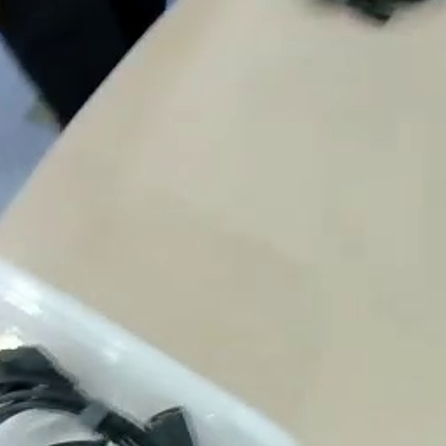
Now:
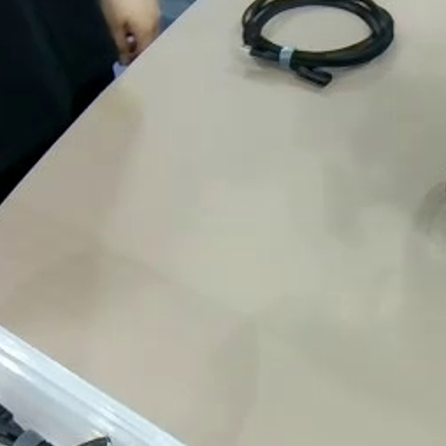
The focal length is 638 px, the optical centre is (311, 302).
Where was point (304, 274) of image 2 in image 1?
[372, 226]
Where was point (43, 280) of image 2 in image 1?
[96, 231]
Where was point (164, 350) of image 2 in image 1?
[229, 305]
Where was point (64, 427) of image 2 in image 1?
[135, 395]
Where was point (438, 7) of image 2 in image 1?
out of view
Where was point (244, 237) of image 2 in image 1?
[308, 186]
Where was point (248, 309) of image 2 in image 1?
[315, 263]
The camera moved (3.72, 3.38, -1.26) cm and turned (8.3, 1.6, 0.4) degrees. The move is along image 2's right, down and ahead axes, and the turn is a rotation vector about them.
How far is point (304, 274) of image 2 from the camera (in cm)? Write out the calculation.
Match in image 1: (372, 226)
Lens distortion: small
Without the rotation = (372, 226) rotated by (-8.3, -1.6, -0.4) degrees = (353, 318)
Disparity in x = 353 - 304 = 49 px
Pixels from centre = 353 - 311 = 42 px
Depth = (focal length · move right - pixels from centre · move ahead) / disparity = (638 · 3.72 - 42 · (-1.26)) / 49 = (2373.36 - (-52.92)) / 49 = 2426.28 / 49 = 49.5 cm
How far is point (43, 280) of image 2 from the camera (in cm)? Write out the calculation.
Match in image 1: (96, 231)
Lens distortion: too large to triangulate
Estimated depth ≈ 48.9 cm
